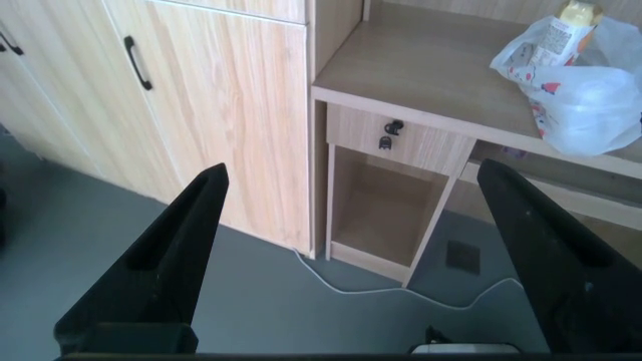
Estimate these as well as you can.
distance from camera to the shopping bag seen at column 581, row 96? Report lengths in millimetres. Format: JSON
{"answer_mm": 469}

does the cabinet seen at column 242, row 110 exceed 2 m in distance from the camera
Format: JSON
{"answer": false}

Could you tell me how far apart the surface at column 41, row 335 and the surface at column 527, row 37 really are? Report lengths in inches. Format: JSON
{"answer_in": 53.6}

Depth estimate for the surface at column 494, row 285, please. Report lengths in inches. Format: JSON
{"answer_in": 42.0}

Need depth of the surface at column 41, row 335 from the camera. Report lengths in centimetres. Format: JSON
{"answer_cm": 89.1}

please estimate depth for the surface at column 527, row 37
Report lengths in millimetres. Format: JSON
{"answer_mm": 611}

